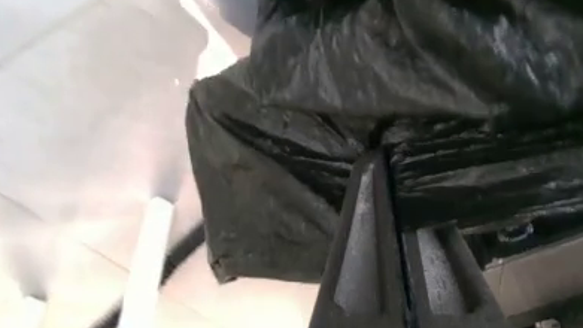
(1) Estimate the real-world distance between the surface at (49, 260) and the surface at (173, 38). Answer in cm. Tell me briefly.
Solution: From the surface at (49, 260) to the surface at (173, 38) it is 44.2 cm.
(2) Checking: how far is the surface at (175, 54) from the surface at (179, 87), in cm? Tell me briefly.
Solution: Measured point to point, the surface at (175, 54) and the surface at (179, 87) are 4.1 cm apart.
(3) In this picture, how far from the camera is the surface at (175, 54), in cm? Tell me briefly.
Solution: Relative to the camera, the surface at (175, 54) sits at a depth of 51.4 cm.
